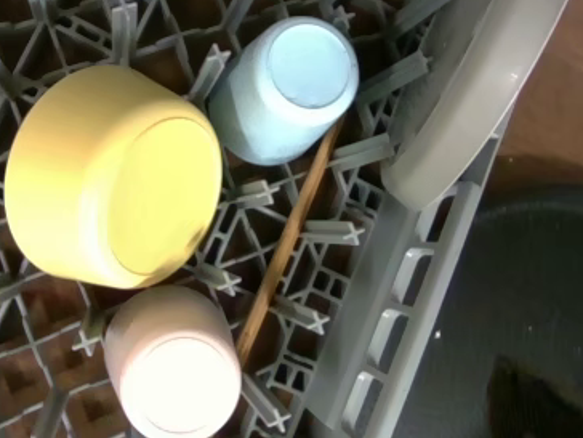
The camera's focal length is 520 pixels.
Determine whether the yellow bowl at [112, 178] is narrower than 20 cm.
yes

